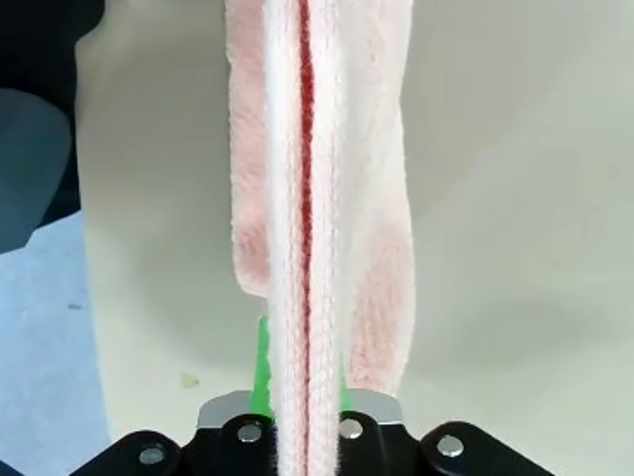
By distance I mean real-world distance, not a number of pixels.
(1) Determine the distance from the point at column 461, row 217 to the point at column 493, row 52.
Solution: 13.0 cm
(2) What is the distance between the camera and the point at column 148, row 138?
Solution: 52.2 cm
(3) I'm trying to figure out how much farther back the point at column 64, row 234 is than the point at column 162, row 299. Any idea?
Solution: 104.6 cm
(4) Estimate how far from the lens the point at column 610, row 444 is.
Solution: 50.1 cm
